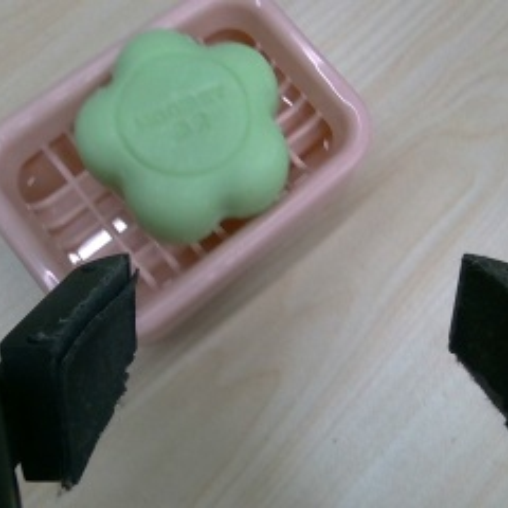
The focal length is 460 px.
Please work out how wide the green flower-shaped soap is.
~6.4 centimeters.
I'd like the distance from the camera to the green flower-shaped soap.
~13.0 centimeters.
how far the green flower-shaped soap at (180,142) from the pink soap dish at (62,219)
~5.8 centimeters.
